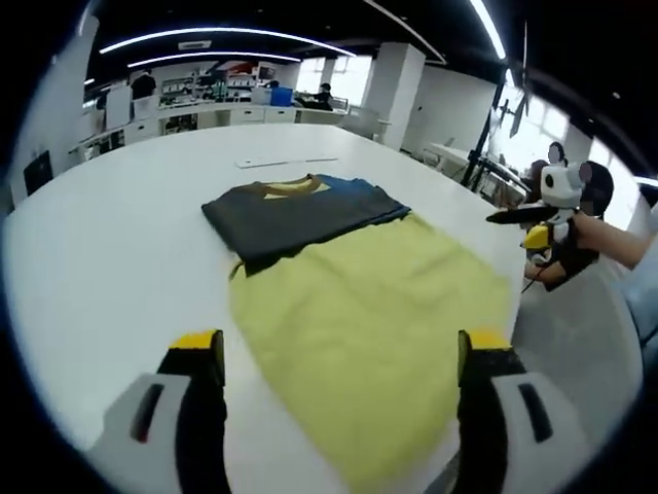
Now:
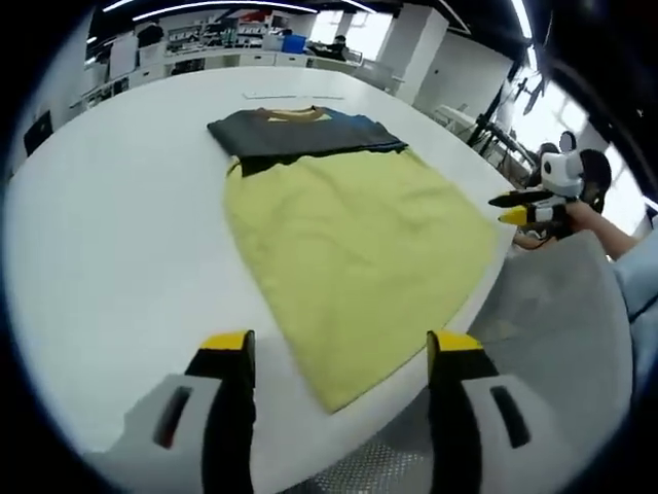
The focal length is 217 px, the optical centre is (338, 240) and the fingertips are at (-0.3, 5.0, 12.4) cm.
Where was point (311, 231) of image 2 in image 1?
[327, 337]
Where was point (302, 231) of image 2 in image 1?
[318, 338]
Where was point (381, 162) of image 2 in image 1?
[387, 234]
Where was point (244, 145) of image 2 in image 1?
[244, 238]
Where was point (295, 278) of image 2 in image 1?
[319, 392]
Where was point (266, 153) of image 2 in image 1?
[269, 249]
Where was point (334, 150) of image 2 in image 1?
[338, 232]
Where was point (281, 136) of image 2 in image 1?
[281, 220]
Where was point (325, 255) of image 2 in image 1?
[344, 362]
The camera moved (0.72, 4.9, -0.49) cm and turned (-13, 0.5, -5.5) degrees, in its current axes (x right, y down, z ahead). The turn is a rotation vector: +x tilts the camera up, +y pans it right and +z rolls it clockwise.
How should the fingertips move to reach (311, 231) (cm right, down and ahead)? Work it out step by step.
Match in image 1: (327, 337)
Lens distortion: too large to triangulate
Depth by eye ≈ 19.4 cm
Right of the camera = (x − centre x) × depth / focal length = (311 − 338) × 19.4 / 217 = -2.4 cm
Down from the camera = (y − centre y) × depth / focal length = (231 − 240) × 19.4 / 217 = -0.8 cm
Offset = (right, down, depth) − fingertips = (-2.4, -0.8, 19.4) − (-0.3, 5.0, 12.4) = (-2.1, -5.8, 7.0) cm
Between the fingers? no
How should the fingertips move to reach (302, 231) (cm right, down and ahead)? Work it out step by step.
Match in image 1: (318, 338)
Lens distortion: too large to triangulate
Depth by eye ≈ 19.1 cm
Right of the camera = (x − centre x) × depth / focal length = (302 − 338) × 19.1 / 217 = -3.2 cm
Down from the camera = (y − centre y) × depth / focal length = (231 − 240) × 19.1 / 217 = -0.8 cm
Offset = (right, down, depth) − fingertips = (-3.2, -0.8, 19.1) − (-0.3, 5.0, 12.4) = (-2.9, -5.8, 6.7) cm
Between the fingers? no
